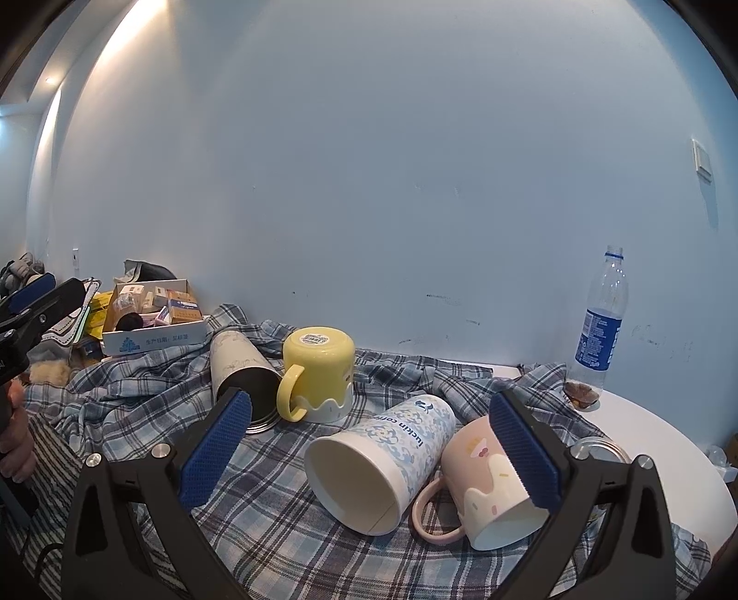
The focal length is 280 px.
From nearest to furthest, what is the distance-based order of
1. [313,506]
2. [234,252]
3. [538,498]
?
[538,498]
[313,506]
[234,252]

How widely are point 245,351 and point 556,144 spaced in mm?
582

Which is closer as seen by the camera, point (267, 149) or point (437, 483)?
point (437, 483)

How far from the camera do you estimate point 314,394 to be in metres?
0.300

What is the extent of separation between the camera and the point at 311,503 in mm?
198

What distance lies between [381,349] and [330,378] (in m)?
0.226

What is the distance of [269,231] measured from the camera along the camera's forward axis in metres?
0.503

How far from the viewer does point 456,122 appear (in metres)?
0.383

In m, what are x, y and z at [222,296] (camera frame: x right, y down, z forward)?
(-0.318, -0.026, 0.561)

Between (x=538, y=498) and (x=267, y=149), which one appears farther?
(x=267, y=149)

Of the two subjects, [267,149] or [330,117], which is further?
[267,149]

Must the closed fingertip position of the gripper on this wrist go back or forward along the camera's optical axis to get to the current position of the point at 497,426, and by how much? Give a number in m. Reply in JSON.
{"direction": "back", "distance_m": 0.036}

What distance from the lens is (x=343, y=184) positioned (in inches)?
17.87

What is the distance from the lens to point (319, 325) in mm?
529

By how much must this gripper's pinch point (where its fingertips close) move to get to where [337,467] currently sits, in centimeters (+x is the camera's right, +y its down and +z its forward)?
(-2.3, 7.9, 5.3)

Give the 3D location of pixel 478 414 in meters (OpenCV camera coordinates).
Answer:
(0.135, 0.130, 0.312)

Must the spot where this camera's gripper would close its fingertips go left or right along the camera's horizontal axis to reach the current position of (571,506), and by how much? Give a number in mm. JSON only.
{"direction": "right", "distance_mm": 45}

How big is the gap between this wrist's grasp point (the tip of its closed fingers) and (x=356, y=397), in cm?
25.1

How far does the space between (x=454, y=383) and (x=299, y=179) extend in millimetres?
423

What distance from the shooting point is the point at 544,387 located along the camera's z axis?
0.344 m

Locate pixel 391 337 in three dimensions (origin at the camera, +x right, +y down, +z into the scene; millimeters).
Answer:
(43, 52, 507)

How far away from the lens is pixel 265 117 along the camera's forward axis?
44.1cm

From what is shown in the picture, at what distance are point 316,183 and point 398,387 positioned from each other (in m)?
0.367

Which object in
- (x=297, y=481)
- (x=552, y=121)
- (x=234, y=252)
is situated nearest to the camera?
(x=297, y=481)

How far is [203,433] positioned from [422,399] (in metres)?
0.223

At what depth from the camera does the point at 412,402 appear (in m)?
0.252

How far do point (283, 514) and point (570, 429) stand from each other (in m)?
0.322
